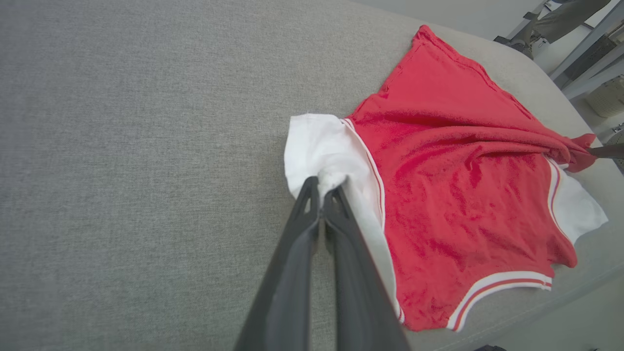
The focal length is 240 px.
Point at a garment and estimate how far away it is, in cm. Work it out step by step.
Position in the image: (484, 213)
Opposite edges: (379, 89), (549, 289)
Size in pixels = sqrt((549 - 379)^2 + (289 - 89)^2) = 262 px
True size ≈ 27.5 cm
Depth = focal length * true size / size in pixels = 240 * 27.5 / 262 = 25.2 cm
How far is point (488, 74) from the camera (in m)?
0.390
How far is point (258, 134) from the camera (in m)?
0.203
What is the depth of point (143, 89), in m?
0.191
